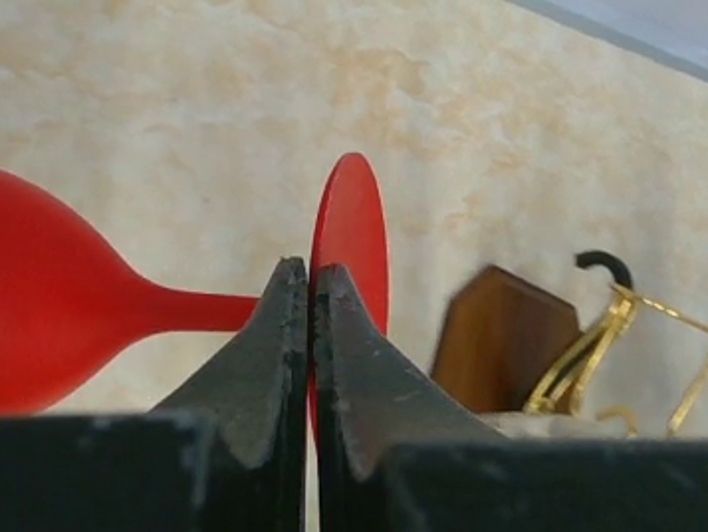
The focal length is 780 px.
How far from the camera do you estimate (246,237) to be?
0.449 meters

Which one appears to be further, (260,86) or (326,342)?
(260,86)

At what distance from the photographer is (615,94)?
0.641m

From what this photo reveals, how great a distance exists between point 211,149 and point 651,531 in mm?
421

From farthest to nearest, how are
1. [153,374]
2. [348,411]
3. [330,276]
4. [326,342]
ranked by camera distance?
[153,374] → [330,276] → [326,342] → [348,411]

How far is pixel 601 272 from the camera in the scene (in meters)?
0.626

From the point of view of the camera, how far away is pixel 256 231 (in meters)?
0.453

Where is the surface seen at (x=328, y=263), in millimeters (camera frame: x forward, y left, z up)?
(153, 5, 1)

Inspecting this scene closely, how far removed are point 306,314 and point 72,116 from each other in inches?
12.53

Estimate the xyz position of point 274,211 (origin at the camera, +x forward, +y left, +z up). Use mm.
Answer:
(460, 48, 33)

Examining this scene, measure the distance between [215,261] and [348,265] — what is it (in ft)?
0.930

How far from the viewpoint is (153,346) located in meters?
0.419

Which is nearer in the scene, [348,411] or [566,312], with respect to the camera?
[348,411]

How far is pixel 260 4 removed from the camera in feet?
1.489

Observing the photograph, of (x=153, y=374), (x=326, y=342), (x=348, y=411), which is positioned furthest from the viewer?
(x=153, y=374)

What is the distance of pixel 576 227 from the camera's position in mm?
609

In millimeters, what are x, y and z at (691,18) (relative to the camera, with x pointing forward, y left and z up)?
(656, -288, 211)

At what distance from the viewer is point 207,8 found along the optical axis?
0.434 m

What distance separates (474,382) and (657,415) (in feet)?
0.707

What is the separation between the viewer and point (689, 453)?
0.115 feet

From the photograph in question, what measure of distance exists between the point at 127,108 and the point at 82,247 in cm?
24.2

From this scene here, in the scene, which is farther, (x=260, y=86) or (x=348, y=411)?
(x=260, y=86)

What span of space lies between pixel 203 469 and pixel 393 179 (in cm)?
47.9
